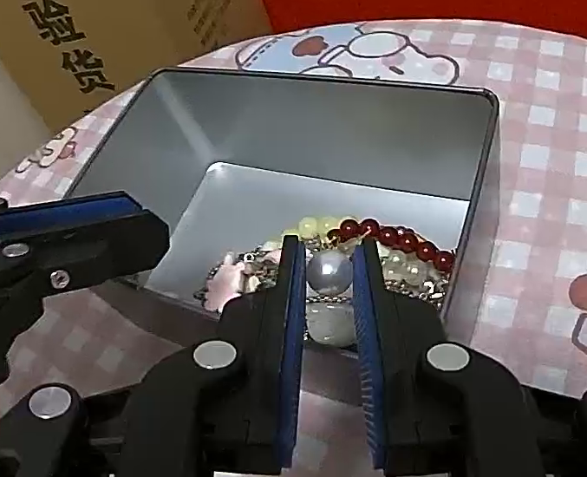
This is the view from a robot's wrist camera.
1. Point (x=84, y=133) vs point (x=1, y=350), which is nearer the lens?
point (x=1, y=350)
2. which one closer to camera, point (x=525, y=297) or point (x=2, y=266)?
point (x=2, y=266)
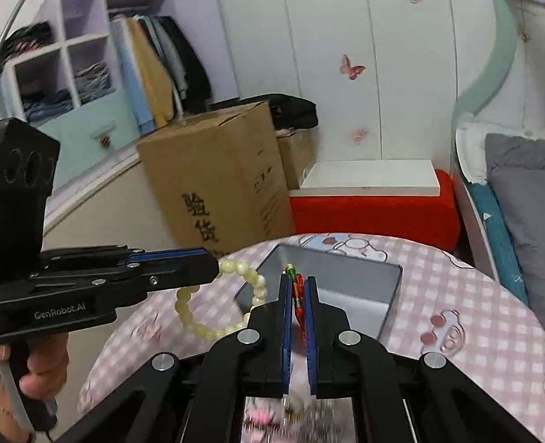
3. Point (x=100, y=95) vs point (x=219, y=367), which is nearer the lens?
point (x=219, y=367)
4. which one closer to camera, point (x=498, y=380) or point (x=132, y=192)?
point (x=498, y=380)
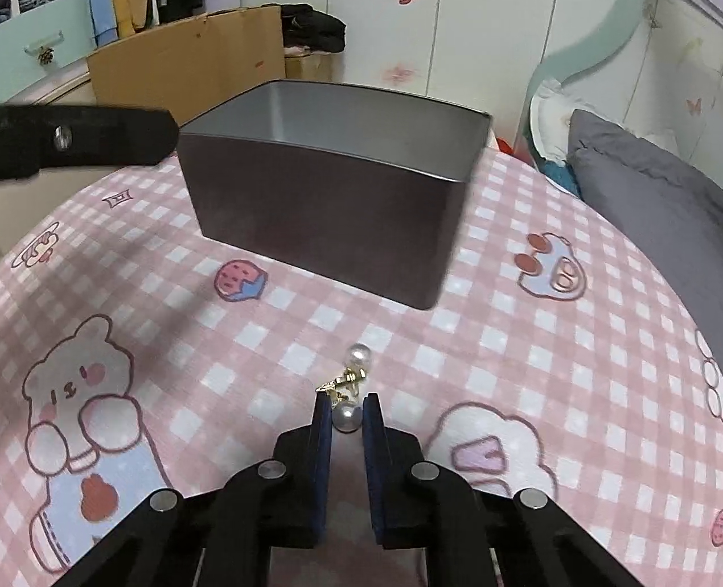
5. Point (x=237, y=426) vs point (x=474, y=45), which is nearer the lens?
point (x=237, y=426)
6. which one closer to camera, point (x=294, y=350) or point (x=512, y=571)?
point (x=512, y=571)
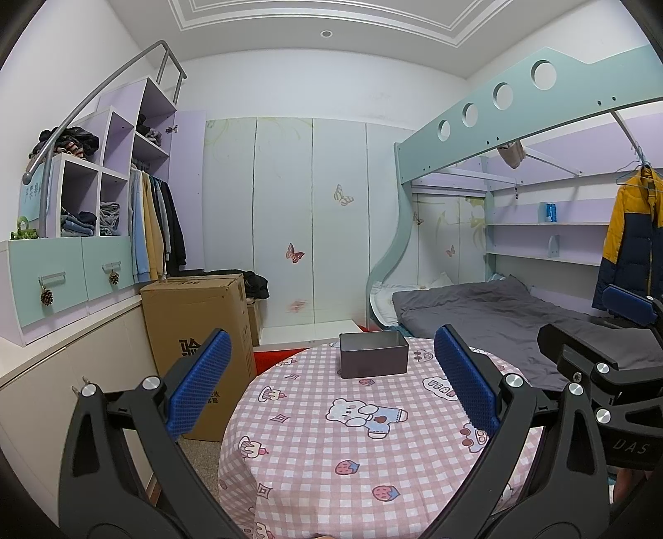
7. Point (x=160, y=183) vs point (x=387, y=458), which is nearer the lens?
point (x=387, y=458)
8. which one closer to camera, point (x=296, y=241) or point (x=434, y=401)?
point (x=434, y=401)
